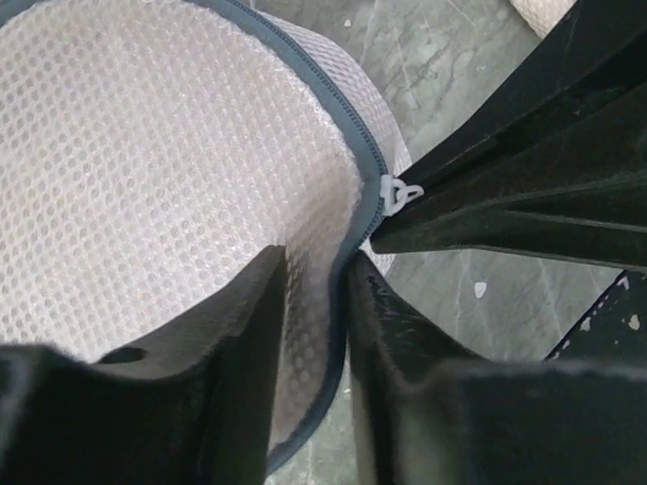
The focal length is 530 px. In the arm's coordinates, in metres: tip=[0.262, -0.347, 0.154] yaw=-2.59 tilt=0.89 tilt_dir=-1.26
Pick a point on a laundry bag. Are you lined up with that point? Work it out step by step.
Laundry bag: at (159, 135)
Going straight down, the gripper lands at: (315, 256)
Offset right in the image ~ -0.043 m
Offset up in the image ~ 0.033 m
Image right, in the arm's axes = (cos(yaw), sin(yaw)) = (cos(-2.59), sin(-2.59)) = (-0.852, -0.524)
Image up, in the arm's axes = (-sin(yaw), cos(yaw)) = (0.524, -0.852)
Move = offset right * image right + offset up * image up = -0.043 * (-0.852, -0.524) + 0.033 * (0.524, -0.852) = (0.054, -0.006) m
Target = tip + move = (0.262, -0.347) + (0.054, -0.006) = (0.316, -0.353) m
Length of the move = sqrt(0.054**2 + (-0.006)**2) = 0.054 m
Lined up (within 0.02 m)? 0.054 >= 0.02, so no
